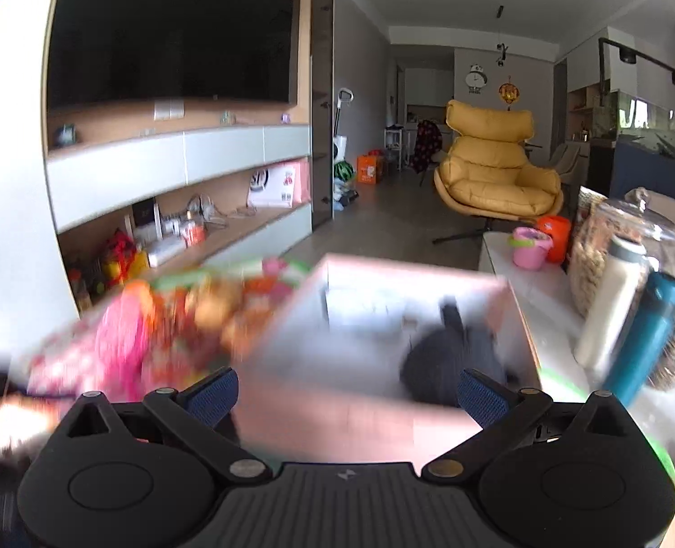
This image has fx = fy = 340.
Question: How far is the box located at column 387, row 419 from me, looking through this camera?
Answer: 6.4 inches

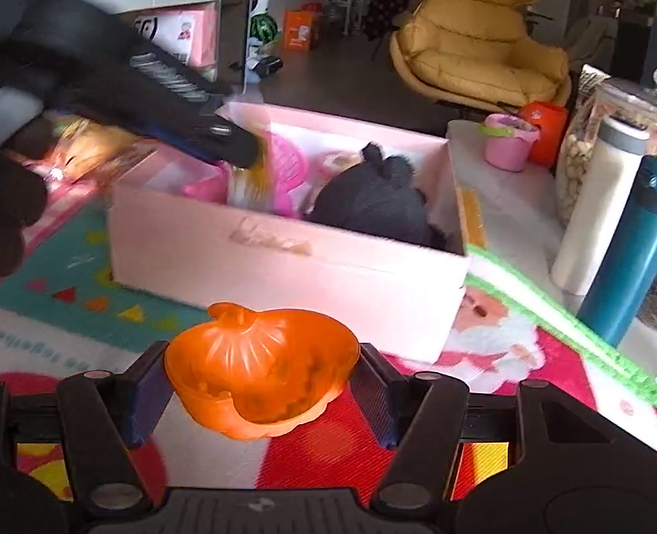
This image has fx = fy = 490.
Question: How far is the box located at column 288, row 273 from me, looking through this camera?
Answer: 10.0 inches

